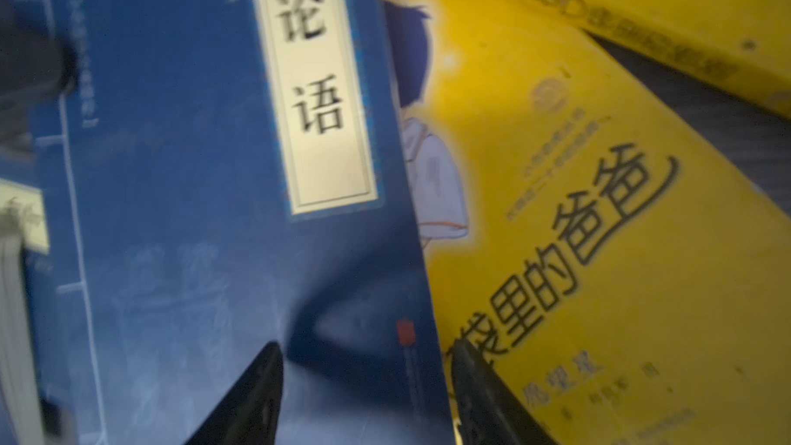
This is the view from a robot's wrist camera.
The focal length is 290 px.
If the camera wanted to lean toward the navy book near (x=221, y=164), which way would it lean, right or left? Left.
If this photo were printed and then turned round through a full circle, which side would the navy book be on, right or left? Left.
